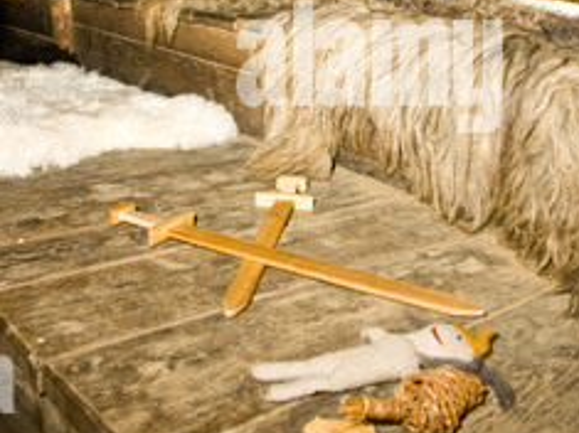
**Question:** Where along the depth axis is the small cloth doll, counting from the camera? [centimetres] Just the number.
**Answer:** 97.1

